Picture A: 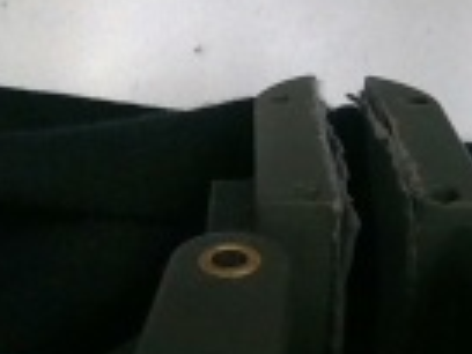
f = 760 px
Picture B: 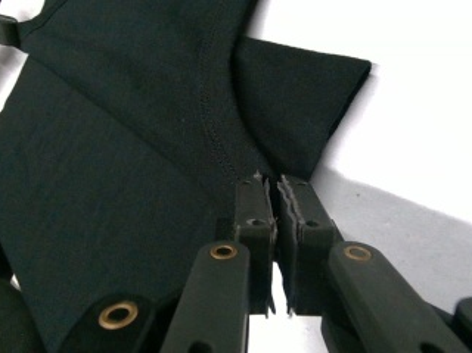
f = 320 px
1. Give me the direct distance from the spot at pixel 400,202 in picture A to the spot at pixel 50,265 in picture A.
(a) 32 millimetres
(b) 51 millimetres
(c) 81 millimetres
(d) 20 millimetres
b
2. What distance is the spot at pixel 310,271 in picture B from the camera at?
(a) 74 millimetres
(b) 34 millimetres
a
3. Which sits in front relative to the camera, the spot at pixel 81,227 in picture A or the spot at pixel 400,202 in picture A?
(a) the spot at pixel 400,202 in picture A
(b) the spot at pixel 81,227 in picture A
a
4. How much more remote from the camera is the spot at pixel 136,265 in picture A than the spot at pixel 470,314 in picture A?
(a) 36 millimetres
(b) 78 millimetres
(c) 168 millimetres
a
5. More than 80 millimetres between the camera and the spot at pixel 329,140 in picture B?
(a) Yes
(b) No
a
